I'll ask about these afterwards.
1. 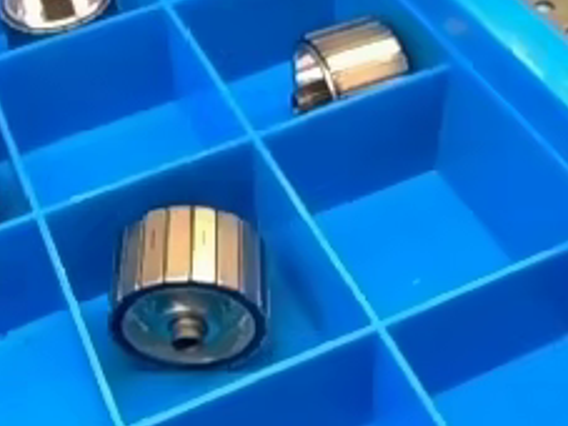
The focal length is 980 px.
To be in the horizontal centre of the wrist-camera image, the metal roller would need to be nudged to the right.
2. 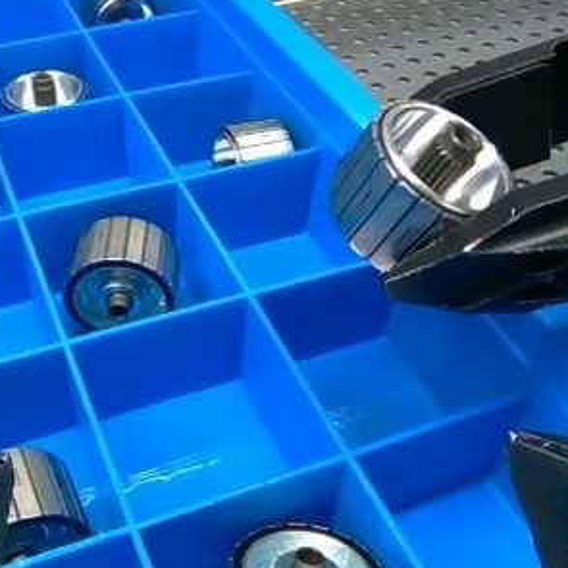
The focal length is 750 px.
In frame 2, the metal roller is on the right.
